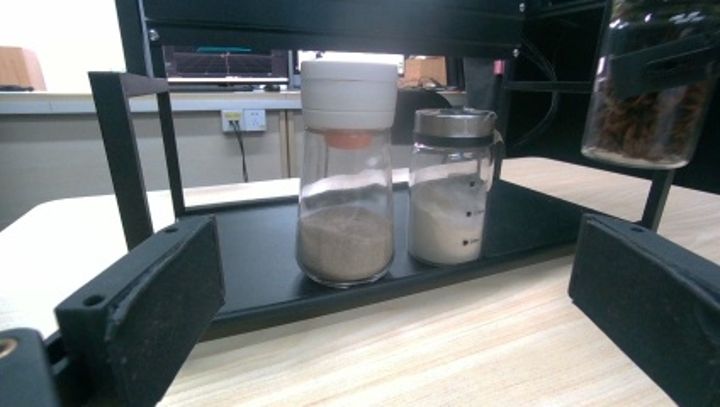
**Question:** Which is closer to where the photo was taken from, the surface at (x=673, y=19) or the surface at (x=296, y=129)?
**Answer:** the surface at (x=673, y=19)

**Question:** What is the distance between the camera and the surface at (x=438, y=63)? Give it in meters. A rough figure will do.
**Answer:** about 2.1 m

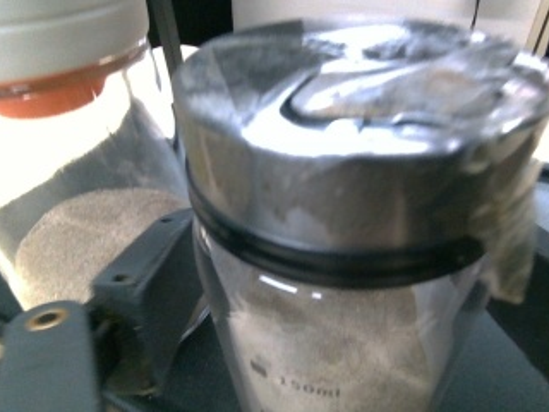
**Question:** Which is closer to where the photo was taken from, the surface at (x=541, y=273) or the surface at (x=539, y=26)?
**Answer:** the surface at (x=541, y=273)

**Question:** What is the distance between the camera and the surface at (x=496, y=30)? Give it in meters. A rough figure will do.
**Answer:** about 1.2 m

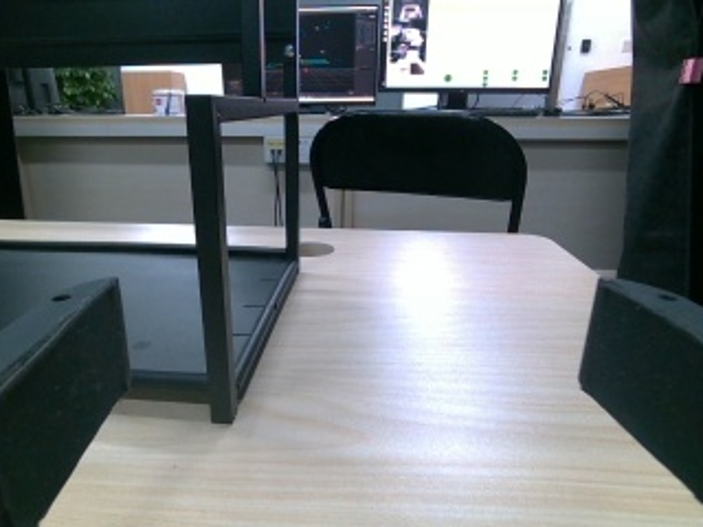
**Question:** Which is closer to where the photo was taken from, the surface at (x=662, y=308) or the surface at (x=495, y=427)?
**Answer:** the surface at (x=662, y=308)

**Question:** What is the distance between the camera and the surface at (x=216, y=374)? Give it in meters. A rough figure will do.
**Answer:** about 0.2 m

